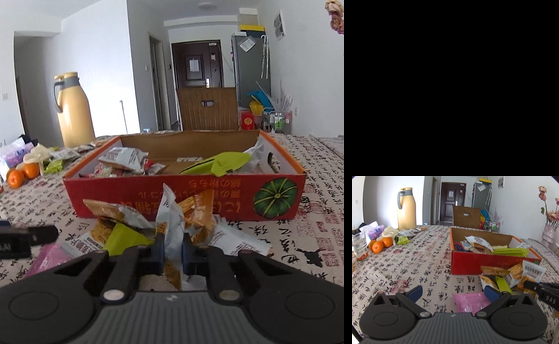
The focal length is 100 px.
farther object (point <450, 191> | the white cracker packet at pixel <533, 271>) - point <450, 191>
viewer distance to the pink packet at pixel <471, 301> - 16 centimeters
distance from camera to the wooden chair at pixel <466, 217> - 113 centimeters
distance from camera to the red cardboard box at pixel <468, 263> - 23 centimeters
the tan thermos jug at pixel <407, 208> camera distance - 50 centimeters
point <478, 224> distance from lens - 119 centimeters
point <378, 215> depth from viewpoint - 230 centimeters
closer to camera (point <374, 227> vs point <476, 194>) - point <374, 227>
